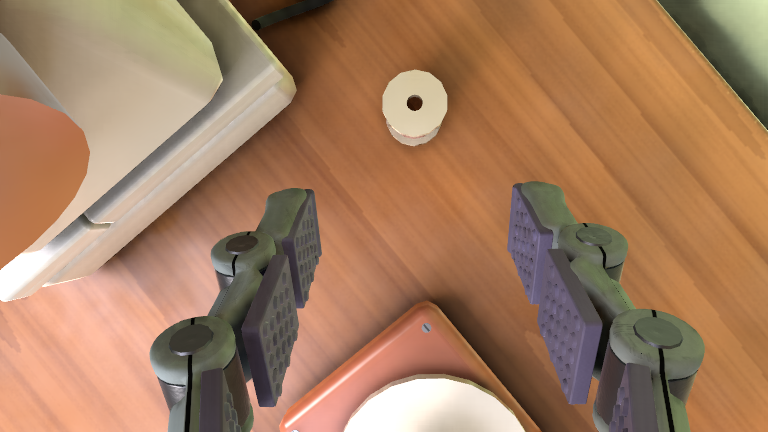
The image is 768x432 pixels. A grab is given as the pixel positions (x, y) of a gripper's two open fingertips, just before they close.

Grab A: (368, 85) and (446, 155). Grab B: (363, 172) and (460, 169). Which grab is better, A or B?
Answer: A

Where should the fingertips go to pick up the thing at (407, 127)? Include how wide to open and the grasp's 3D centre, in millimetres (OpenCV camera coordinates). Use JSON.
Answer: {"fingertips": [[365, 112], [462, 115]], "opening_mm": 53, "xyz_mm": [16, -55, 280]}

